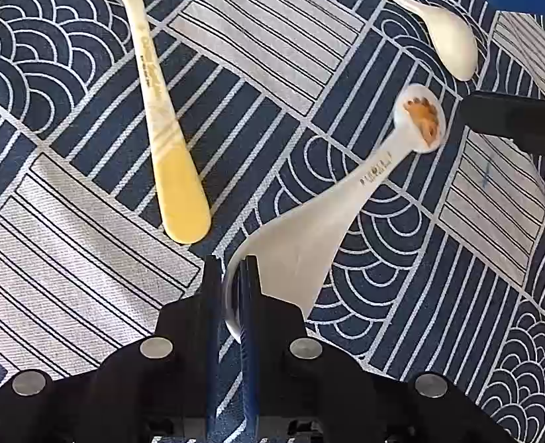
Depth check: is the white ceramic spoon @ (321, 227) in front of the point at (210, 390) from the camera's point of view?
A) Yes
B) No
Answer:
B
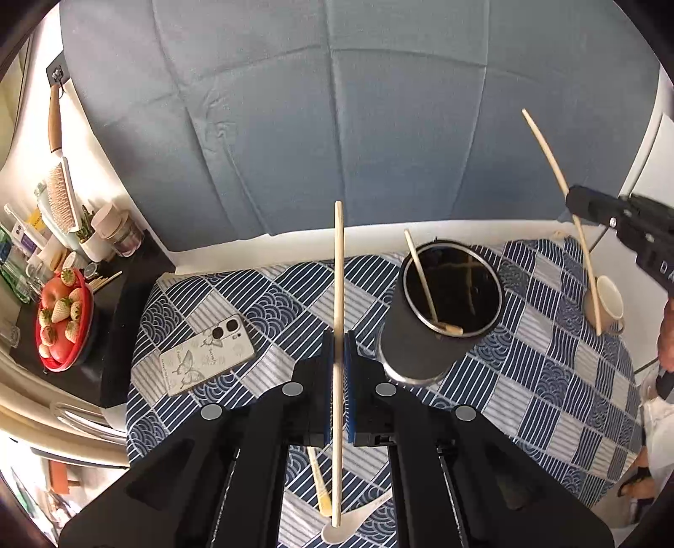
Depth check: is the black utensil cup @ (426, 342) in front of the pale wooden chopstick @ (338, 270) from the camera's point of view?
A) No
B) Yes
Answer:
A
